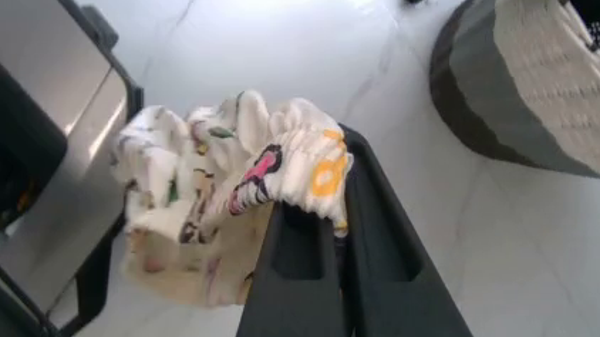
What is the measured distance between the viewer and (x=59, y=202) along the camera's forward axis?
1.692ft

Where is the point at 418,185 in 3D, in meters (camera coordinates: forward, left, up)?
(0.858, -0.219, -0.030)

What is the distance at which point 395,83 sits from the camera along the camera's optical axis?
2.677ft

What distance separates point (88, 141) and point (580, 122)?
521 millimetres

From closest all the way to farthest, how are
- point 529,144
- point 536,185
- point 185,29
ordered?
point 529,144, point 185,29, point 536,185

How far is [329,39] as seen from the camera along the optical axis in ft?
2.566

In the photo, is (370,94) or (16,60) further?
(370,94)

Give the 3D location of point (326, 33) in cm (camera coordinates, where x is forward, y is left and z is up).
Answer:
(78.0, -4.5, 23.2)

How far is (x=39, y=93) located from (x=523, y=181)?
32.58 inches

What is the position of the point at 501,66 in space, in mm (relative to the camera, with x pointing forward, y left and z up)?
(534, -234, 120)

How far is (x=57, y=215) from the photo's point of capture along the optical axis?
520 millimetres

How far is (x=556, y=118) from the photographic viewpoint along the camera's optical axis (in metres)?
0.494

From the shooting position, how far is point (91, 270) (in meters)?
0.551

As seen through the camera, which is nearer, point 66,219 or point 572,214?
point 66,219

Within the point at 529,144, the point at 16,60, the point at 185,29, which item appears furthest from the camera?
the point at 185,29

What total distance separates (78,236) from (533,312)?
865 mm

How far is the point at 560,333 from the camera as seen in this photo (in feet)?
3.161

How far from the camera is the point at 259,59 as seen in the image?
0.768m

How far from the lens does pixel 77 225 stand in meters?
0.530

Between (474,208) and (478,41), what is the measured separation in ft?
1.313

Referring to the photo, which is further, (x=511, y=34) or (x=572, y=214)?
(x=572, y=214)

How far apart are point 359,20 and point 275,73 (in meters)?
0.172

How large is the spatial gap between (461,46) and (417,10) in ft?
0.656
